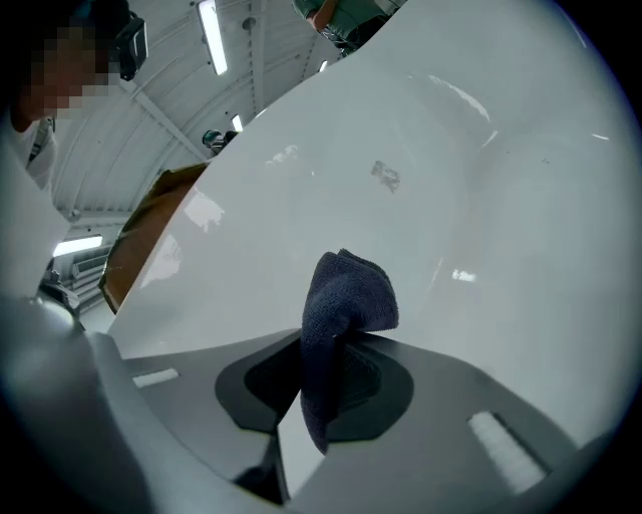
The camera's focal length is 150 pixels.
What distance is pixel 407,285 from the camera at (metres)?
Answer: approx. 0.234 metres
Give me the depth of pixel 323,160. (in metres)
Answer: approx. 0.228 metres
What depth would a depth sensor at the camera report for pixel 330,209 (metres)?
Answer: approx. 0.233 metres
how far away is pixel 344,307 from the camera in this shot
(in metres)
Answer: approx. 0.087 metres
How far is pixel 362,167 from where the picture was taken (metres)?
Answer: approx. 0.236 metres
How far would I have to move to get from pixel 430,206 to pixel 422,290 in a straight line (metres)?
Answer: approx. 0.160 metres
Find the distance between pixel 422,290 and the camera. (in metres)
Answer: approx. 0.232 metres
